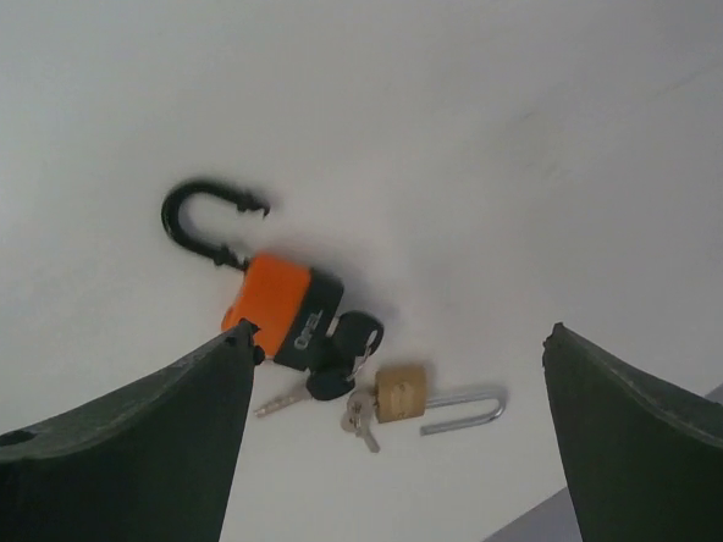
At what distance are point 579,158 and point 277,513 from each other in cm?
25.7

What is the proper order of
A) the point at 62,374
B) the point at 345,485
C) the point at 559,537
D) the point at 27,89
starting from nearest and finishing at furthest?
the point at 27,89 → the point at 62,374 → the point at 345,485 → the point at 559,537

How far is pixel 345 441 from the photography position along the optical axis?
0.295 m

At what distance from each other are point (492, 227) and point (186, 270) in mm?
151

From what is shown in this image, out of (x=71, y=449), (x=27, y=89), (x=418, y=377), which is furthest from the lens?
(x=418, y=377)

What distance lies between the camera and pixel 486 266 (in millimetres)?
278

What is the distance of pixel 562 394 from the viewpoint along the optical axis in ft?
0.414

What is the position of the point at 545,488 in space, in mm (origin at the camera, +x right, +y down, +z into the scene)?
(126, 149, 347)

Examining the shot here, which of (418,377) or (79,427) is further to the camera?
(418,377)

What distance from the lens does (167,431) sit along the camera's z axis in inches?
3.75

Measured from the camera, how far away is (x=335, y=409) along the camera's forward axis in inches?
11.26

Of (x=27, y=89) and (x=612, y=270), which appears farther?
(x=612, y=270)

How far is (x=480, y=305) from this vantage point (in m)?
0.285

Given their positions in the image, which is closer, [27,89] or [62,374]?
[27,89]

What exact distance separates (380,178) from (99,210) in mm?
120

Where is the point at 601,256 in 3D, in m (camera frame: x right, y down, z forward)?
(0.139, -0.008, 0.293)

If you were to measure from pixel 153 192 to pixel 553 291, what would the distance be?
0.212 metres

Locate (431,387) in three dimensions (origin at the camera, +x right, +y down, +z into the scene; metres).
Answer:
(0.040, 0.066, 0.295)

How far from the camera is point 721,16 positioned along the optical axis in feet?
0.854

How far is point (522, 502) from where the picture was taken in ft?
1.135

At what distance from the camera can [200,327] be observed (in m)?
0.253

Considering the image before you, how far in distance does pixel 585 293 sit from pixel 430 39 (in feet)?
0.551

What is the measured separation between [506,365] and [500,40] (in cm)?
17.6
